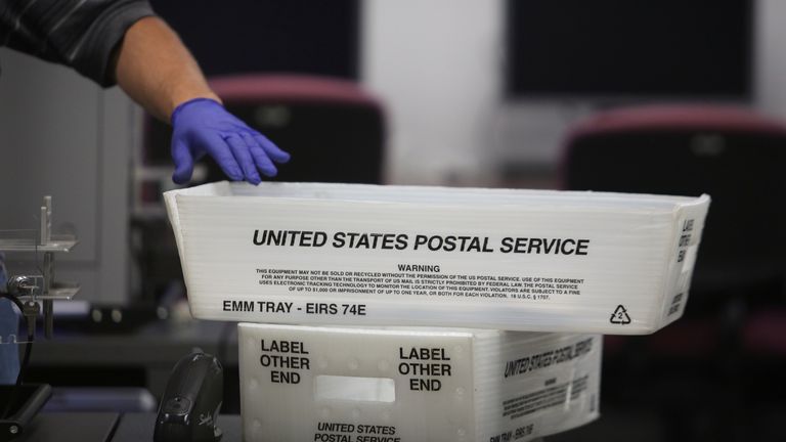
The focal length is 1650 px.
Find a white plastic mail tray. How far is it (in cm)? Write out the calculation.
Location: (435, 256)
Endpoints: (177, 244), (693, 264)
Size in pixels = √((693 − 177)² + (264 − 244)²) = 516 px
True size ≈ 55.2 cm
Depth = focal length × true size ÷ size in pixels = 1650 × 55.2 ÷ 516 = 176.5 cm
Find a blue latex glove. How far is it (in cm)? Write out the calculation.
Location: (220, 143)
Endpoints: (172, 125), (286, 162)
Size in pixels = √((286 − 172)² + (162 − 125)²) = 120 px
True size ≈ 14.7 cm
Depth = focal length × true size ÷ size in pixels = 1650 × 14.7 ÷ 120 = 202.1 cm
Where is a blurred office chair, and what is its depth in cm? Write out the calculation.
Location: (698, 169)
Endpoints: (596, 116), (784, 238)
Size in pixels = √((784 − 596)² + (238 − 116)²) = 224 px
True size ≈ 47.1 cm
Depth = focal length × true size ÷ size in pixels = 1650 × 47.1 ÷ 224 = 346.9 cm
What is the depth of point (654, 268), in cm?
174.1
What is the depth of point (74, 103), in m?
2.644
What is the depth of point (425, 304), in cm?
176.7
